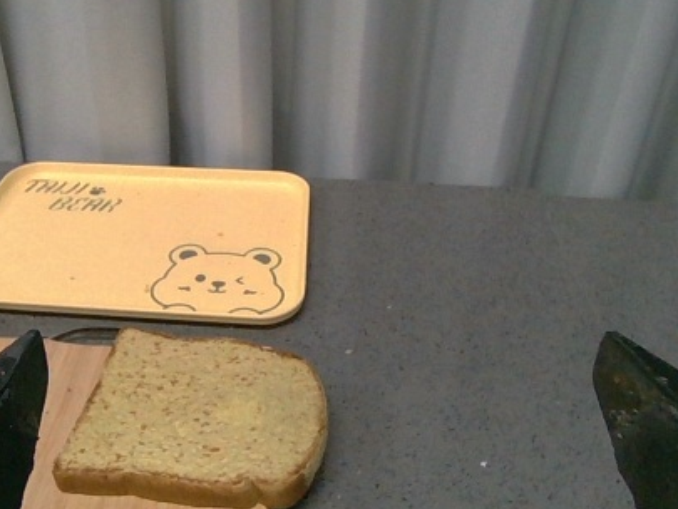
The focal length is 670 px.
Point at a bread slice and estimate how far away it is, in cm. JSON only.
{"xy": [190, 421], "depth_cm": 38.8}
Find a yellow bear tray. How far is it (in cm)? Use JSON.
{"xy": [156, 241], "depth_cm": 60.6}
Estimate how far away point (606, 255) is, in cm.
58.9
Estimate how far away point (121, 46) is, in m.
0.645
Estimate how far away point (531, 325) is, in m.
0.507
